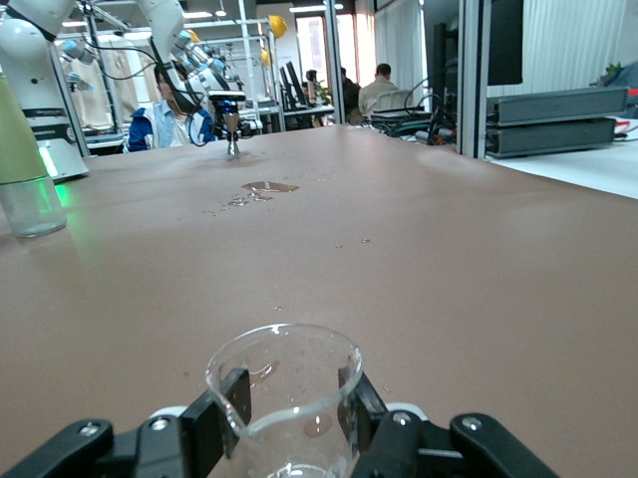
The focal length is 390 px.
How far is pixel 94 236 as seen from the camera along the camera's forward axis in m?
0.555

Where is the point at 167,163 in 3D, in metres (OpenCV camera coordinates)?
(-0.479, -0.240, 1.200)

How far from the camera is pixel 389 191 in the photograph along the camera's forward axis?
0.619 m

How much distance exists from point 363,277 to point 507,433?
0.809 feet

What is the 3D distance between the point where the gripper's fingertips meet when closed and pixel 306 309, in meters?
0.146

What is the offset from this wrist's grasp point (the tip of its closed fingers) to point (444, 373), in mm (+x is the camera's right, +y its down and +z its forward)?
(83, 19, 62)

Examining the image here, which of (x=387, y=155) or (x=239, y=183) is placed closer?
(x=239, y=183)

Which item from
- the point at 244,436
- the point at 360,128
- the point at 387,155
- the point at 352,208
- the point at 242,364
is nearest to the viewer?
the point at 244,436

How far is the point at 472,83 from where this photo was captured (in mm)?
692

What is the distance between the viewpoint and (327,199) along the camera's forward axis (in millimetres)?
612

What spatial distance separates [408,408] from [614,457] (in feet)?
0.381

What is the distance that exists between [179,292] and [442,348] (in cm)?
24.0

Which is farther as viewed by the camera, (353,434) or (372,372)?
(372,372)

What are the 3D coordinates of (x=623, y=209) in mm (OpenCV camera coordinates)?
(350, -36, 443)

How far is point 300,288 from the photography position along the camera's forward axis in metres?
0.343

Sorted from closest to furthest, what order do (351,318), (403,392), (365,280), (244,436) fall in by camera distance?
1. (244,436)
2. (403,392)
3. (351,318)
4. (365,280)

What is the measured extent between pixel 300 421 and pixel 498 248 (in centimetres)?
31.8

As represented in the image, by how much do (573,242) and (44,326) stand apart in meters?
0.490

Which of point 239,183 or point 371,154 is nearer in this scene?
point 239,183

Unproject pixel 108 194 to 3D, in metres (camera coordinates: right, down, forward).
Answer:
(-0.470, -0.102, 0.845)

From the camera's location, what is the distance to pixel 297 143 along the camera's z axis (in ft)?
4.330

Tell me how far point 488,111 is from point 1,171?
887 mm

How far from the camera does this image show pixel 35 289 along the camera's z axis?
1.313 feet

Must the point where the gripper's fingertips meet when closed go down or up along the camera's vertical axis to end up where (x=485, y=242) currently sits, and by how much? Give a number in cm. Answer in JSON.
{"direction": "up", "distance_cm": 5.8}

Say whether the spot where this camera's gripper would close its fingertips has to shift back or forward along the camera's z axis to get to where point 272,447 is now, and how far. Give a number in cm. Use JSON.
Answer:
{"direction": "back", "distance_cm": 3.8}

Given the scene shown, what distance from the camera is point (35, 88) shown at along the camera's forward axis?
969 mm

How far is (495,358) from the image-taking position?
0.233 m
